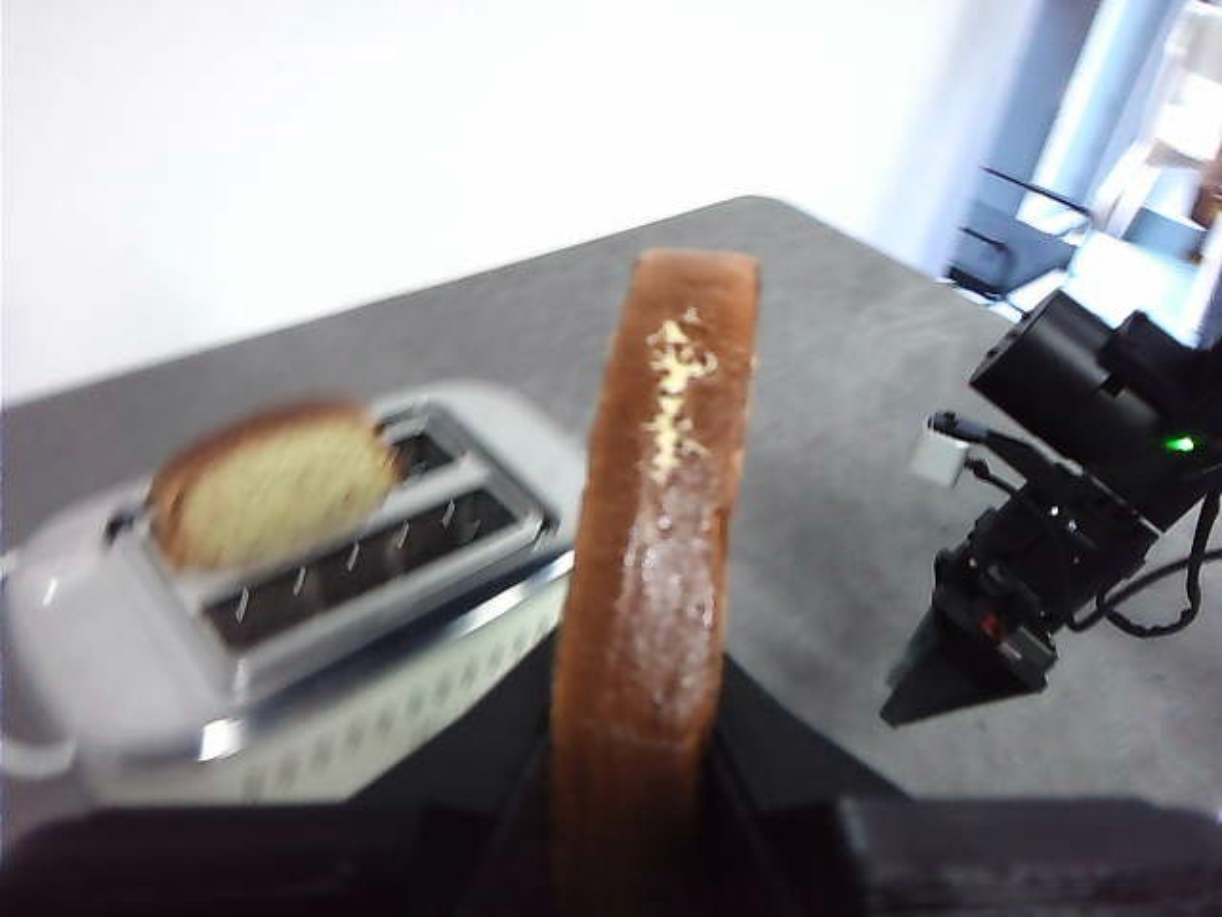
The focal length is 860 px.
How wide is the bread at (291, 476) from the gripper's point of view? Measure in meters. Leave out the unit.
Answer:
0.062
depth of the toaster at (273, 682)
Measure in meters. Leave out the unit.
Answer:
0.331
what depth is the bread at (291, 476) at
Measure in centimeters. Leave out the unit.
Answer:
39.1
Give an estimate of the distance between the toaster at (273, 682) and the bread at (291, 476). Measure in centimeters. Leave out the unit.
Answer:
9.9
